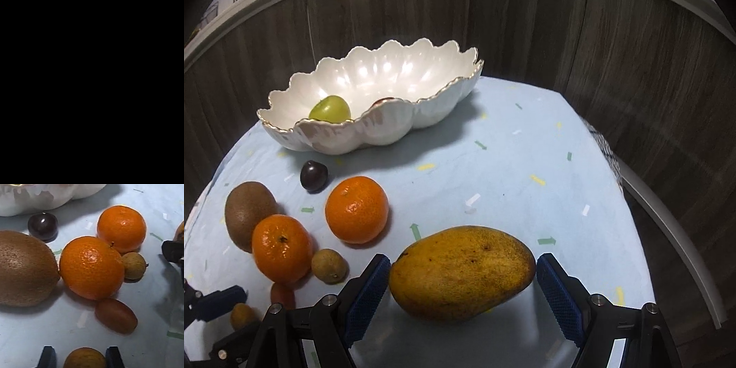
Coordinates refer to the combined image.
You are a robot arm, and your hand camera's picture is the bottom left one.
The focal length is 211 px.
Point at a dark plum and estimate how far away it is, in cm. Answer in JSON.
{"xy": [42, 225], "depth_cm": 18.4}
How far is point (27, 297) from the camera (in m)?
0.127
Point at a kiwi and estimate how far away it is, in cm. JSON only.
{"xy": [13, 267], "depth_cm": 11.7}
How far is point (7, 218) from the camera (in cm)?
21.9
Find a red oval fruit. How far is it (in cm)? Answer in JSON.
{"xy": [116, 316], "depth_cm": 13.2}
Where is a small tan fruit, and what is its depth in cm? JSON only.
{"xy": [132, 266], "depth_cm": 15.5}
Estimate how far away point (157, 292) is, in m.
0.158
